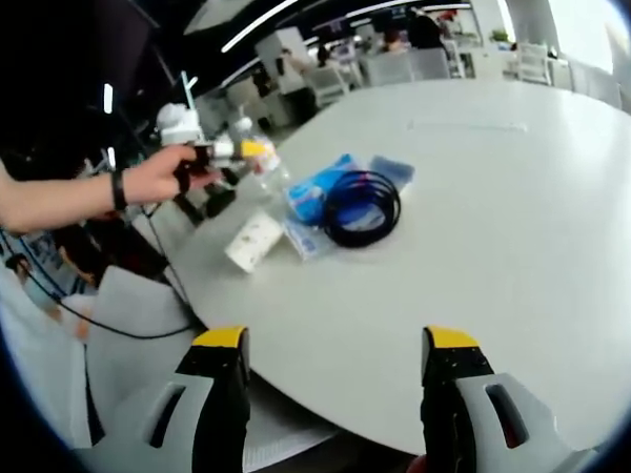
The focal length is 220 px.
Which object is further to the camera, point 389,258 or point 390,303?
point 389,258

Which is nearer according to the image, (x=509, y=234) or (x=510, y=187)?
(x=509, y=234)

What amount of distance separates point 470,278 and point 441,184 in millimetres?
163

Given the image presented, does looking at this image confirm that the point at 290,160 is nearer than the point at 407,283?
No

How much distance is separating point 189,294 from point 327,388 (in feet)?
1.008

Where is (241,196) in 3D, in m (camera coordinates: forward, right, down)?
(0.550, -0.193, -0.104)

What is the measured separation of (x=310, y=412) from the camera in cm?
16.5

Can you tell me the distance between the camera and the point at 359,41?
2.572 metres

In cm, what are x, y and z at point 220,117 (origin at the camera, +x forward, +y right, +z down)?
(423.7, -221.1, -269.0)

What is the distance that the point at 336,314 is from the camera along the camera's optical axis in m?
0.226

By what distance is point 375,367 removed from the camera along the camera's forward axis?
17.1 centimetres

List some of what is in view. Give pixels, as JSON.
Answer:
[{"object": "wide white table", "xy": [528, 183]}]

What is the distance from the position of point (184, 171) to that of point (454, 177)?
0.431m

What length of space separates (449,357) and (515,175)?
33.3cm

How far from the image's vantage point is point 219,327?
0.278m

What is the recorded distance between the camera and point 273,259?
329 mm

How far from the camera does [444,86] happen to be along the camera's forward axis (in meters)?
0.604

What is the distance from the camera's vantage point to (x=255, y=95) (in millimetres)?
3805
